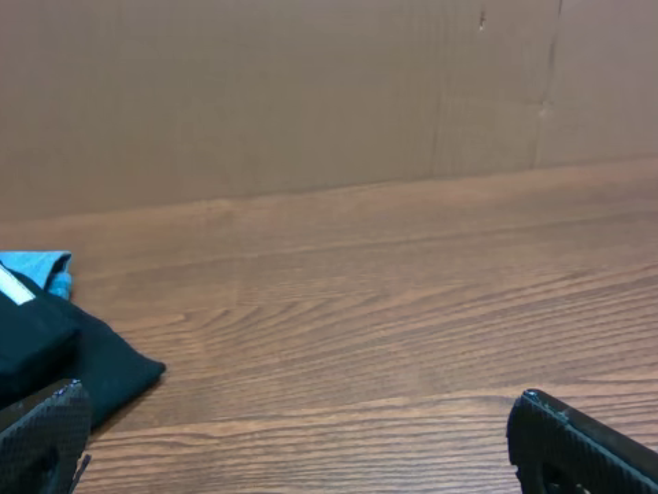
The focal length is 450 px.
Can you tell how far the spot at pixel 507,177 is from the camera? I need it in centimetres.
=> The range from the camera to the spot at pixel 507,177 is 61.8 centimeters.
Which of the two, the spot at pixel 184,467 or the spot at pixel 509,111, is further from the camera?
=> As for the spot at pixel 184,467 and the spot at pixel 509,111, the farther away is the spot at pixel 509,111.
which is nearer, the spot at pixel 502,74 or the spot at pixel 358,277
=> Between the spot at pixel 502,74 and the spot at pixel 358,277, the lens is nearest to the spot at pixel 358,277.
